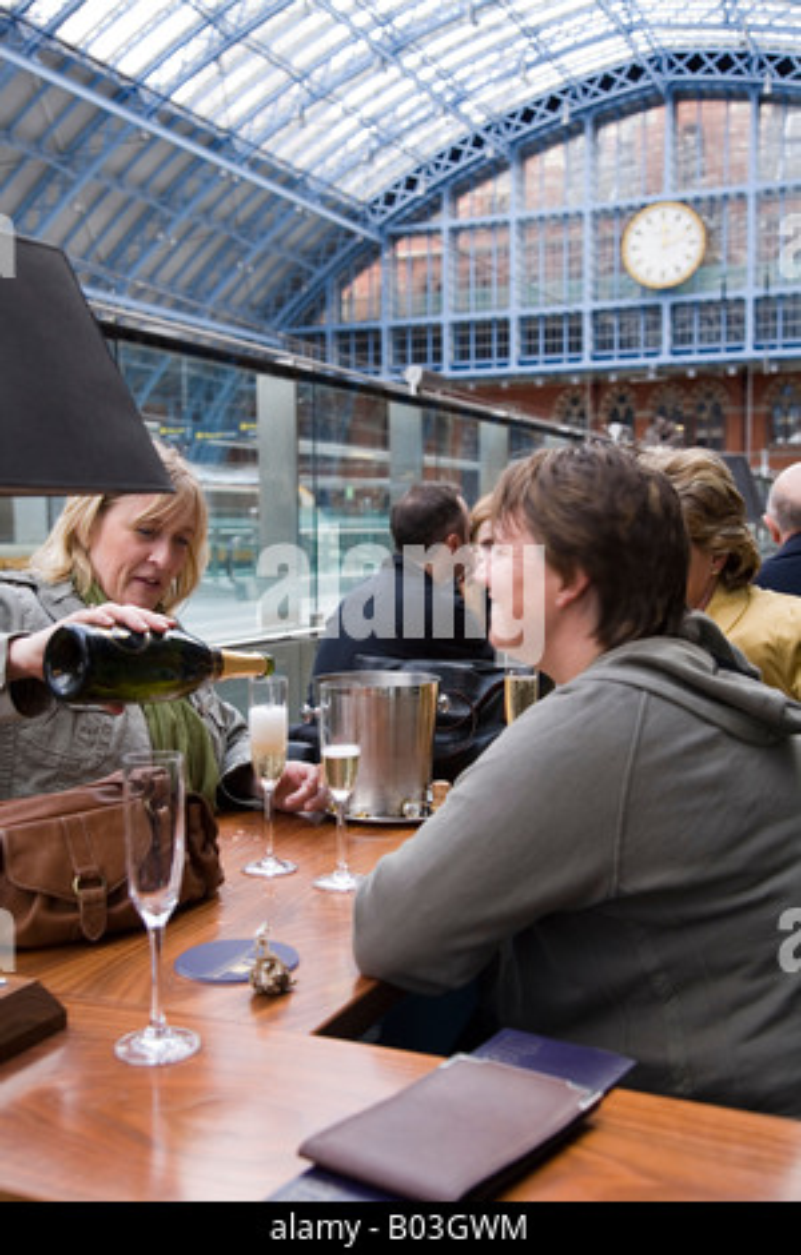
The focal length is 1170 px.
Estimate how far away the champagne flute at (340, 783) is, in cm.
167.9
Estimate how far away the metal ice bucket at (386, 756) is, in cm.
191.8
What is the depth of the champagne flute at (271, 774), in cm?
170.3
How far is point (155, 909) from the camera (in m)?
1.077
